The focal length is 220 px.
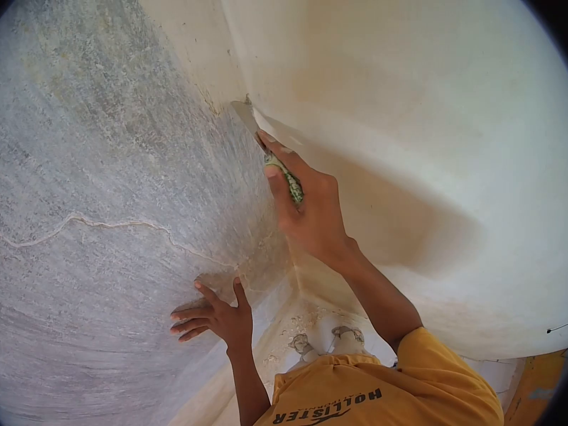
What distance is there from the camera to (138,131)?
5.80 inches

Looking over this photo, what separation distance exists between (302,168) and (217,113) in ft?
0.378

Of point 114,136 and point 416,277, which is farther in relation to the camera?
point 416,277

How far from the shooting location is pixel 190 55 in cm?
15.3

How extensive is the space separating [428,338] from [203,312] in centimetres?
37.0

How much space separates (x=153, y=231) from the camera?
202mm

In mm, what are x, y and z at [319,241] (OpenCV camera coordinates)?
(40, 31, 238)

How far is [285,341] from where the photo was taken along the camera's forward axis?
4.390 feet

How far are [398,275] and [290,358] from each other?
121.6 centimetres

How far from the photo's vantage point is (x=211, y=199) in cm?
27.6

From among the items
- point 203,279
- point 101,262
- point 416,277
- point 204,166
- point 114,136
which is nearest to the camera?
point 114,136

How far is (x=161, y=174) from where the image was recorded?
0.189 metres

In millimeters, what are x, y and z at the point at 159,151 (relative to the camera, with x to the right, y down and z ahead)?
(-116, -60, 177)

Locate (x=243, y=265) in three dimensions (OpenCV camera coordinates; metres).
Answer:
(-0.084, 0.112, 0.449)

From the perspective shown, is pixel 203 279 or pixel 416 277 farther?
pixel 416 277

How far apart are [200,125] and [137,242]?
14.0 centimetres

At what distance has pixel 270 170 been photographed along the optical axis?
0.792 ft

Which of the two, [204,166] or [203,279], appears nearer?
[204,166]

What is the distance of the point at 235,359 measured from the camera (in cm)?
35.6

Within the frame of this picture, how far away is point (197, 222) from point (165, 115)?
0.473ft

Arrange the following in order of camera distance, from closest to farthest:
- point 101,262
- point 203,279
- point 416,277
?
point 101,262 → point 203,279 → point 416,277

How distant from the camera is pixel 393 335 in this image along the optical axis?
30.2 cm

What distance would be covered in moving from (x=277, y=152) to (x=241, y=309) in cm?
29.9
